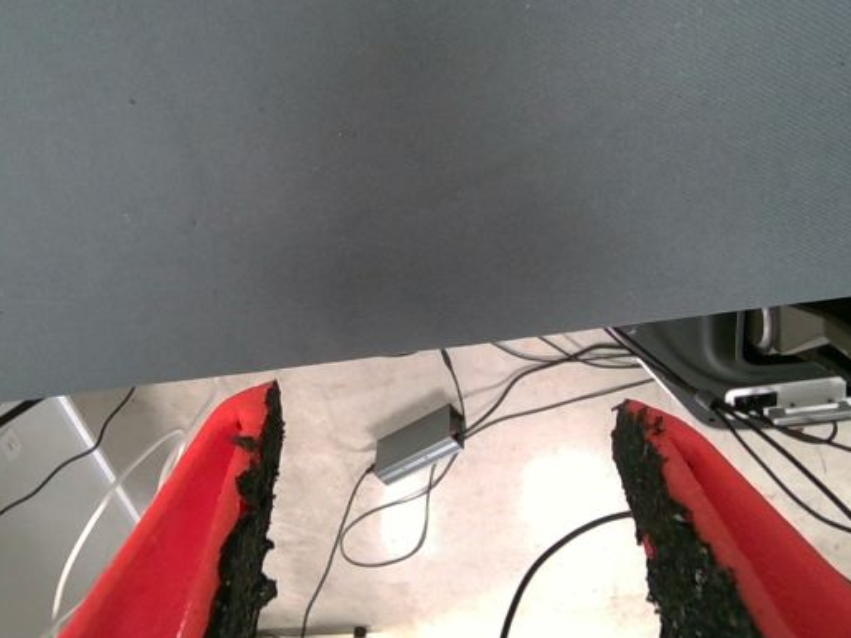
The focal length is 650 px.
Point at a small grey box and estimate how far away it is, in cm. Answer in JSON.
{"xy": [432, 437], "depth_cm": 148.2}
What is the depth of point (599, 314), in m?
0.221
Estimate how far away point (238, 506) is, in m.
0.073
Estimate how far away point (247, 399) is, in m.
0.096
